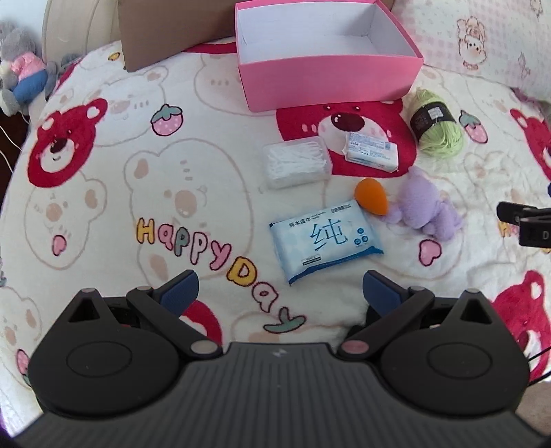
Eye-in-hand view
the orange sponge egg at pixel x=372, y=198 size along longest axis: 0.055 meters
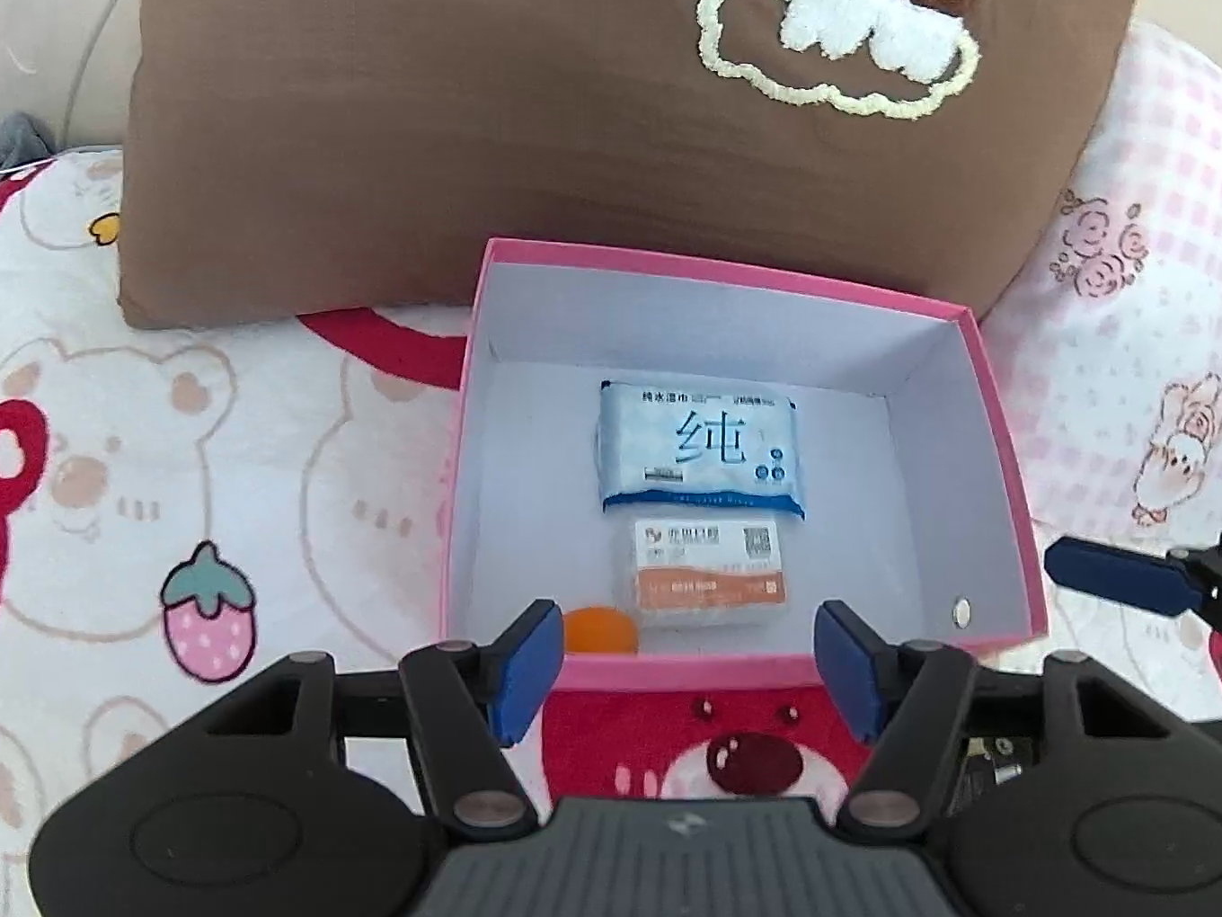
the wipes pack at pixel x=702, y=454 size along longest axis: 0.118 meters
